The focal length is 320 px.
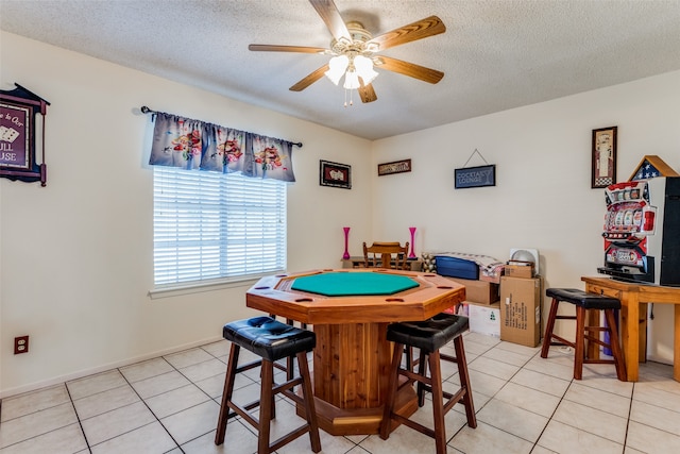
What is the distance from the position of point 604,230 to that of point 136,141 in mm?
4299

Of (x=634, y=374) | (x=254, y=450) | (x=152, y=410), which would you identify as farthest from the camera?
(x=634, y=374)

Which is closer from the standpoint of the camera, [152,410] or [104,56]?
[152,410]

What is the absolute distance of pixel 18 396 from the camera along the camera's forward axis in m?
2.29

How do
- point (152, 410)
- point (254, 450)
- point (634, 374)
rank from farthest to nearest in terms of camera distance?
1. point (634, 374)
2. point (152, 410)
3. point (254, 450)

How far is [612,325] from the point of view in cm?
259

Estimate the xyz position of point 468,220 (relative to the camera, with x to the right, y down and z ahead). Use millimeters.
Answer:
(1639, -82, 4109)

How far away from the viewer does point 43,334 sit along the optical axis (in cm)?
243

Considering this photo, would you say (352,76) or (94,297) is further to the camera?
(94,297)

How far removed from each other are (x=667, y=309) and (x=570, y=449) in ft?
6.77

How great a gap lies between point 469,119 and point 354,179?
1755 mm

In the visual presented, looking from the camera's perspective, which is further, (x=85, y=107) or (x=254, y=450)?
(x=85, y=107)

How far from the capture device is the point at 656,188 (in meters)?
2.49

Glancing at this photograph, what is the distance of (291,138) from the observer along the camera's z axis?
4051mm

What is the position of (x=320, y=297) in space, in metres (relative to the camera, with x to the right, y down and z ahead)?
(-0.11, 0.38, 1.73)

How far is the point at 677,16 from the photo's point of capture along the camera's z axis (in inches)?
81.7

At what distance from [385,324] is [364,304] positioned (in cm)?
52

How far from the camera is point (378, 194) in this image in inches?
200

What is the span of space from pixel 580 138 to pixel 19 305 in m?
5.12

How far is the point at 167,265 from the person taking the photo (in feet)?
10.1

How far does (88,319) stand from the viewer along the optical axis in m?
2.63

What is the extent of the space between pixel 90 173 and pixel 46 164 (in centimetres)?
27

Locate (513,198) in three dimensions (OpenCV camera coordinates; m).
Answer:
(2.02, -0.33, 3.73)
